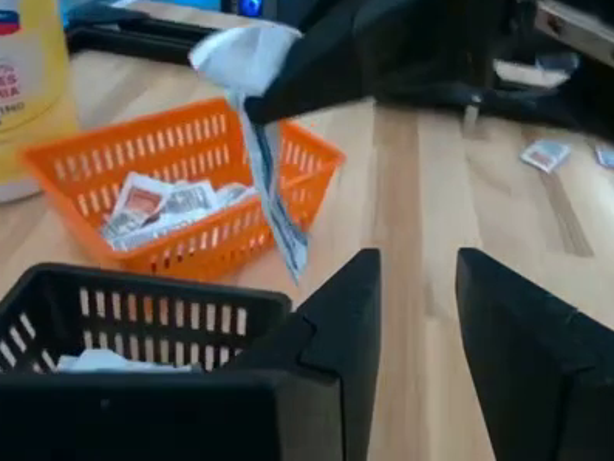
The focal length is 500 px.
**After a quarter turn to the right, which edge would the orange basket at pixel (178, 144) be closer to, the bottom or top?**
top

**The black basket at pixel (75, 308) would linger in the frame longest under a pan in which direction, right or left?**
left

